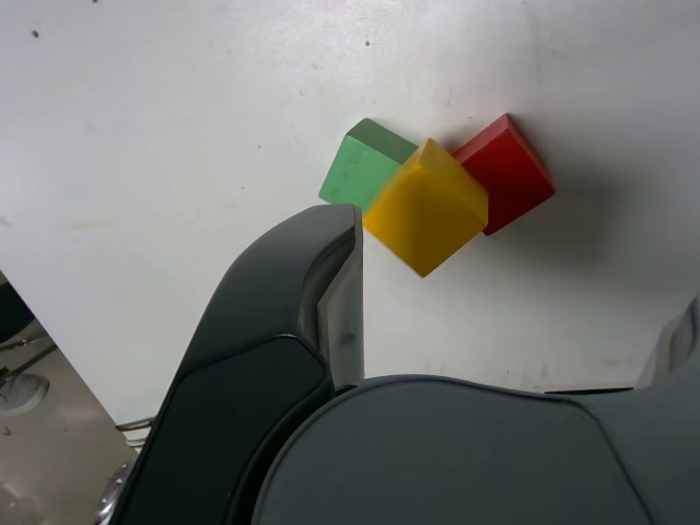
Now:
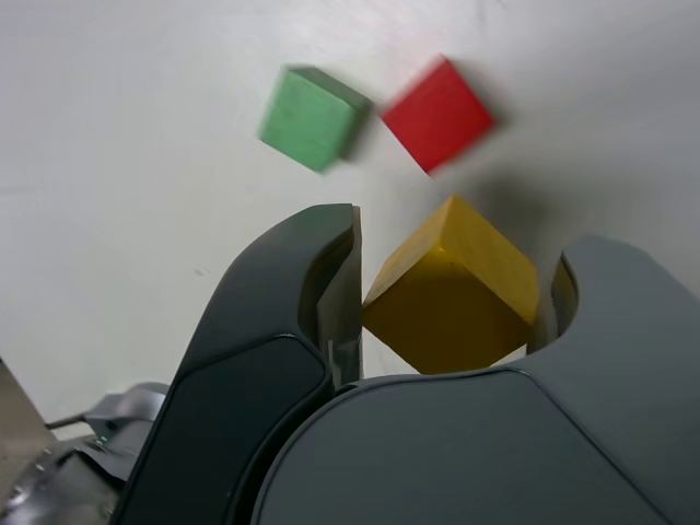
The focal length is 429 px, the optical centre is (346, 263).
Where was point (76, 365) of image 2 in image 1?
[141, 378]
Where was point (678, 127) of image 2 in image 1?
out of view
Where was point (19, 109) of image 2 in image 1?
[81, 156]
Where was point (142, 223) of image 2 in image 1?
[199, 257]
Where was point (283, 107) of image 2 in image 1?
[340, 168]
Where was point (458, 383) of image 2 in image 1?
on the gripper
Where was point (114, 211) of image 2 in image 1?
[172, 246]
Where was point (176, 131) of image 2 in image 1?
[230, 175]
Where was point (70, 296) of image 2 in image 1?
[134, 320]
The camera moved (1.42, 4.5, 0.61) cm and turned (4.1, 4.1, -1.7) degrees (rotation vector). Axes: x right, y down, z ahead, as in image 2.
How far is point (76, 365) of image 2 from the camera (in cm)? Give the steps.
In image 1: (141, 378)
Lens distortion: small
Without the rotation = (141, 378) rotated by (-4.1, -4.1, 1.7) degrees = (93, 410)
Shift in y = 410 - 365 = 45 px
Pixels from centre = 410 - 263 = 147 px
Depth = (focal length × move down - pixels from centre × move ahead) / shift = (429 × 4.5 - 147 × 0.61) / 45 = (1930.5 - 89.67) / 45 = 1840.83 / 45 = 40.9 cm
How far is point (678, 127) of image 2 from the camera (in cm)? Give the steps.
In image 1: out of view, so can't triangulate
Depth ≈ 20.8 cm
